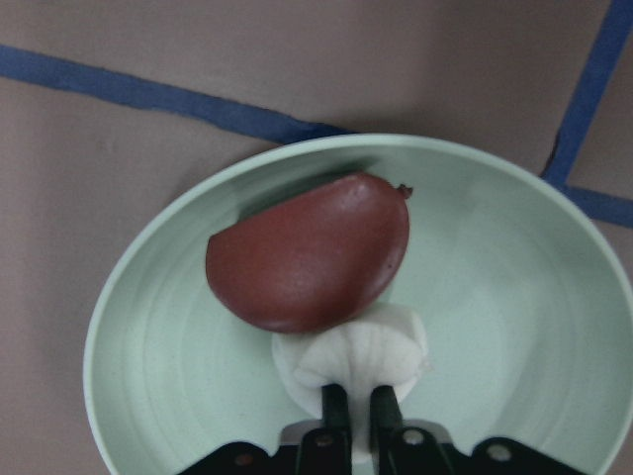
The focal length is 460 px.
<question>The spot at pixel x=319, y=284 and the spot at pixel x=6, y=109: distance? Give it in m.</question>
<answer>Approx. 0.122 m</answer>
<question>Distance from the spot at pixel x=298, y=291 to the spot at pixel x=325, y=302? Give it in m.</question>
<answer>Approx. 0.010 m</answer>
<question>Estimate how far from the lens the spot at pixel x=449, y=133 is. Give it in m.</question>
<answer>Approx. 0.158 m</answer>
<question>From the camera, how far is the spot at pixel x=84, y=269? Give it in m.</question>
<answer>Approx. 0.176 m</answer>
